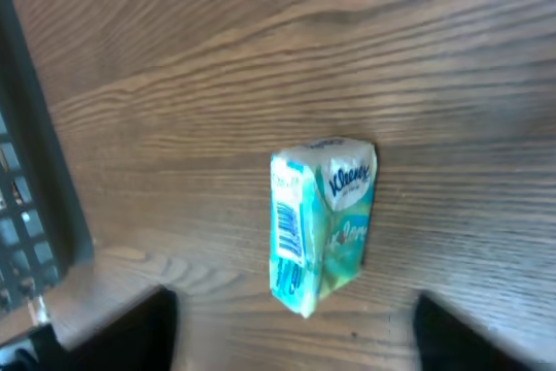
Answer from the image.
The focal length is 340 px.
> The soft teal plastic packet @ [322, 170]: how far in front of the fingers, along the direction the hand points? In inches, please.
about 2 inches
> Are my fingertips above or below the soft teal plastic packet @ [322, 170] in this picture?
below
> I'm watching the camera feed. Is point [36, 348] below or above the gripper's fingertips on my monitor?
below
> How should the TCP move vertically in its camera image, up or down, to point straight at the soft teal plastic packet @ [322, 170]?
up
